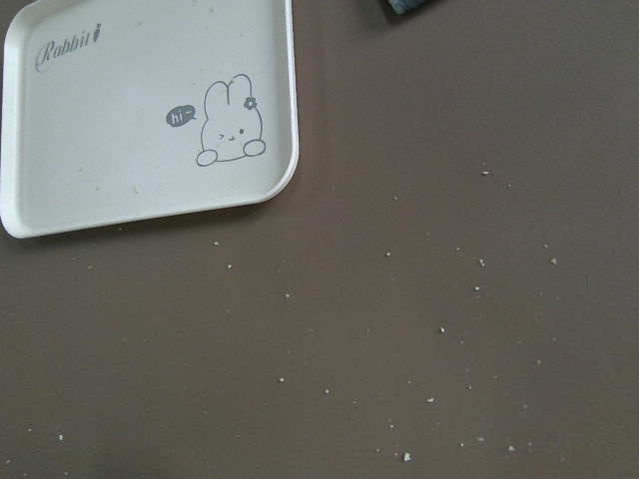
lens-to-pixel (346, 410) distance:
28.4 centimetres
pixel (62, 58) camera depth:
42.2 centimetres
pixel (161, 44) camera depth:
37.4 centimetres
range to pixel (294, 150):
30.0 centimetres
